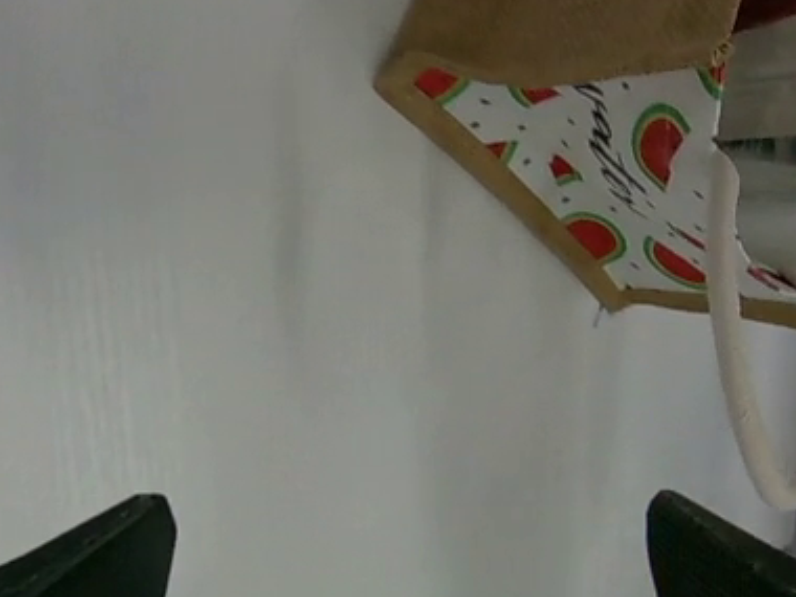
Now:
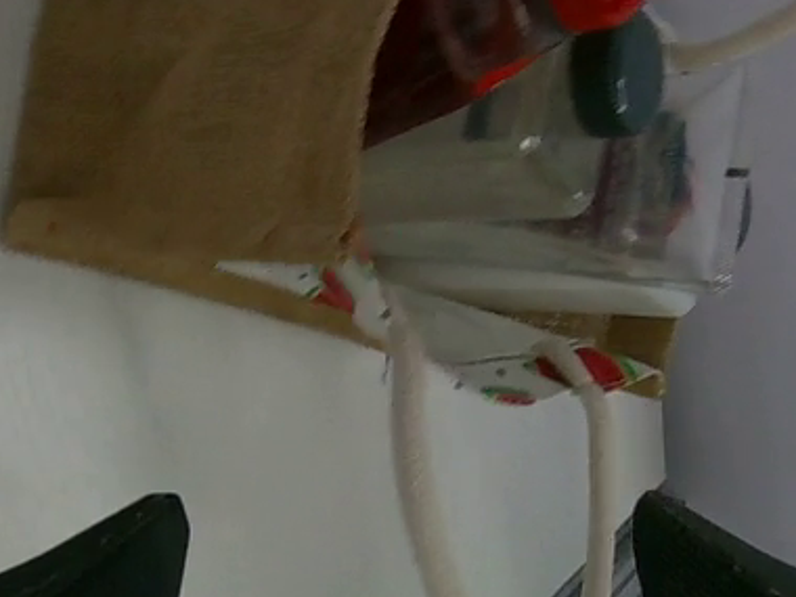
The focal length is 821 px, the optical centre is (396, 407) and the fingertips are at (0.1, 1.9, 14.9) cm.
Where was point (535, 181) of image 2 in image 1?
out of view
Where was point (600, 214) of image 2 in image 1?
out of view
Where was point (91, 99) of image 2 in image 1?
out of view
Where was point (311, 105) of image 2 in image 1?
out of view
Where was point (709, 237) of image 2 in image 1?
out of view
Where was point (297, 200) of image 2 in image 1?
[678, 30]
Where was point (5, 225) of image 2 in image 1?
[381, 75]
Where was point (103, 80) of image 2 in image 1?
out of view
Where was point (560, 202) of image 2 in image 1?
out of view
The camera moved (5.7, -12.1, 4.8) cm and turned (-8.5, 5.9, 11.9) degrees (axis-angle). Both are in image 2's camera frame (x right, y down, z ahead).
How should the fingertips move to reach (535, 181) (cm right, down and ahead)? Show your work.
Match in image 1: out of view, so can't triangulate
Depth by eye ≈ 24.7 cm
Right of the camera = (x - centre x) × depth / focal length = (535 - 396) × 24.7 / 821 = 4.2 cm
Down from the camera = (y - centre y) × depth / focal length = (181 - 407) × 24.7 / 821 = -6.8 cm
From the fingertips = (right, down, depth) - fingertips = (4.2, -6.8, 24.7) - (0.1, 1.9, 14.9) = (4.1, -8.7, 9.8) cm
Between the fingers? no
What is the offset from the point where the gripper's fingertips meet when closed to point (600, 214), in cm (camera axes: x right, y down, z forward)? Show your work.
Match in image 1: out of view, so can't triangulate
Depth by eye ≈ 27.2 cm
Right of the camera = (x - centre x) × depth / focal length = (600 - 396) × 27.2 / 821 = 6.8 cm
Down from the camera = (y - centre y) × depth / focal length = (214 - 407) × 27.2 / 821 = -6.4 cm
From the fingertips = (right, down, depth) - fingertips = (6.8, -6.4, 27.2) - (0.1, 1.9, 14.9) = (6.7, -8.3, 12.3) cm
Between the fingers? no
